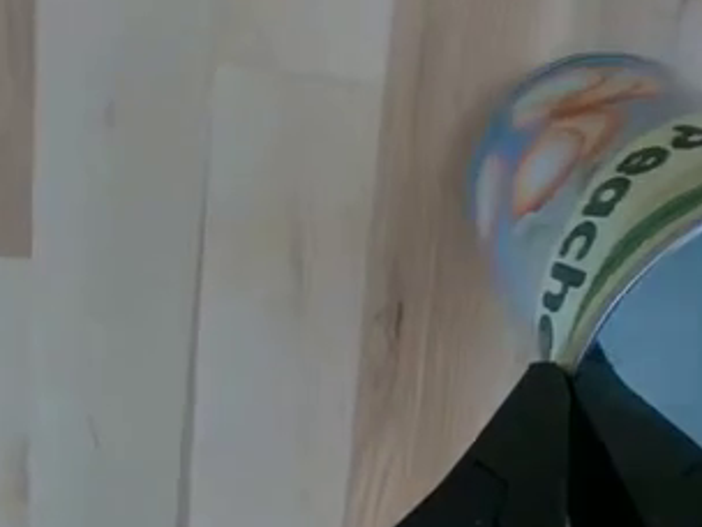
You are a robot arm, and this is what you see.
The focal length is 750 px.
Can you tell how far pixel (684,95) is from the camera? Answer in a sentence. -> Pixel (684,95) sits about 15.2 cm away.
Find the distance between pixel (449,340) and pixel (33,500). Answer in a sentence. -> It's about 11.9 cm.
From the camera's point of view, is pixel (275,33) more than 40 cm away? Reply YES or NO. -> NO.
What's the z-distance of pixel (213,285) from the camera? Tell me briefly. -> 20.3 cm from the camera.
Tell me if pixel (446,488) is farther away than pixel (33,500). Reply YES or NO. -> NO.
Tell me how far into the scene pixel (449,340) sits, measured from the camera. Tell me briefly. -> 20.1 cm.
